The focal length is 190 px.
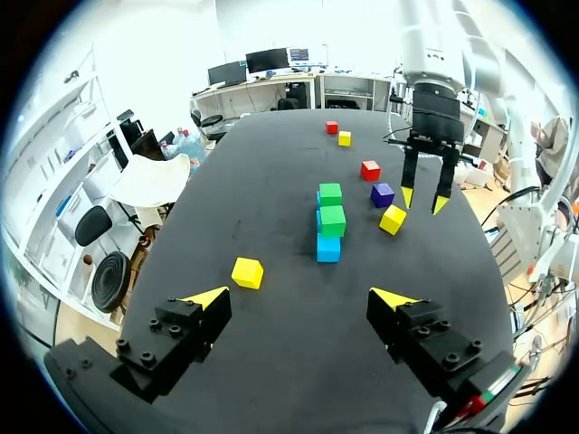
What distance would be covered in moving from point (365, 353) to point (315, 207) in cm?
24.5

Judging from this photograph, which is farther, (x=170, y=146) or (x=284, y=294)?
(x=170, y=146)

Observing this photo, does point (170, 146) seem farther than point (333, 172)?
Yes

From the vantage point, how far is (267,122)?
25.08 inches

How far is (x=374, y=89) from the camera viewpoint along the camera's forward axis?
2.075 metres

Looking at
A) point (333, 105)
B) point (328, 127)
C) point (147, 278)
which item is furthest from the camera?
point (333, 105)

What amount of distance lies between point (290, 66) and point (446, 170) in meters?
2.965

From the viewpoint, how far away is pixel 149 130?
116.9cm

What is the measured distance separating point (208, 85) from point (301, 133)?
3.091 metres

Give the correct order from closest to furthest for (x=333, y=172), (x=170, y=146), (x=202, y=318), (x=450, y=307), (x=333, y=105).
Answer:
1. (x=202, y=318)
2. (x=450, y=307)
3. (x=333, y=172)
4. (x=170, y=146)
5. (x=333, y=105)

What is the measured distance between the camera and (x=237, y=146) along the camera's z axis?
522mm

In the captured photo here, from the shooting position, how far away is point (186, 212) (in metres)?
0.354

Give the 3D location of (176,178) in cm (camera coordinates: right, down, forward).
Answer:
(-84.1, -29.5, 110.7)

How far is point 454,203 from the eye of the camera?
0.314 meters

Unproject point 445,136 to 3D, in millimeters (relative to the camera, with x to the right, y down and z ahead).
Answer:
(179, -104, 163)

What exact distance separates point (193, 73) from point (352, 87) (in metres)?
2.483

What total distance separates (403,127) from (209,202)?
0.677 meters

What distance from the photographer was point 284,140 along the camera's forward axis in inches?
20.30

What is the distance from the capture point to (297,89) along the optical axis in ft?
6.638

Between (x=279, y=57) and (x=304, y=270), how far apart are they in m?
3.044

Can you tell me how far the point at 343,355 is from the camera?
0.179 m

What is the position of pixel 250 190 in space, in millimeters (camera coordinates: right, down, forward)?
(-99, -63, 380)
